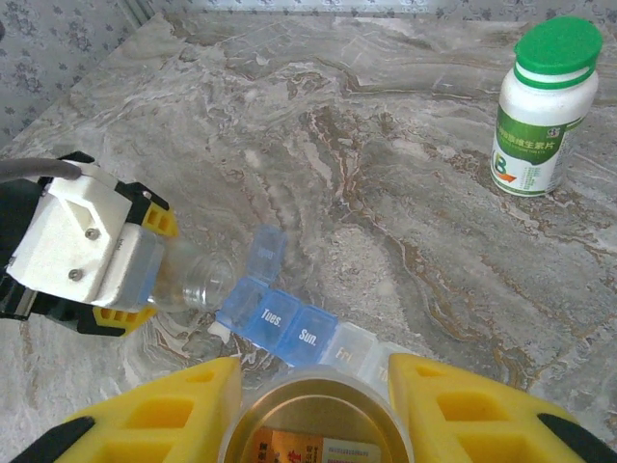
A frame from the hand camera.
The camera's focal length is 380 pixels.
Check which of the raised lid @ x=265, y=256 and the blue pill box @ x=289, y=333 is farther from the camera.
raised lid
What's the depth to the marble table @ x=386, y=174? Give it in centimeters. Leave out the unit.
32.5
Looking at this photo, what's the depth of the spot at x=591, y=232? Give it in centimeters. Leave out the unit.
24.8
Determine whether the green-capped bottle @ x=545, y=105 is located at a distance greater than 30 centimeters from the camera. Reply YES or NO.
NO
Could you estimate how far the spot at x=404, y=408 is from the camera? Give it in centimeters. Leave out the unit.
7.3
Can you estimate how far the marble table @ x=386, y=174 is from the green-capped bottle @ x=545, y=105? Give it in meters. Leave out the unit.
0.134
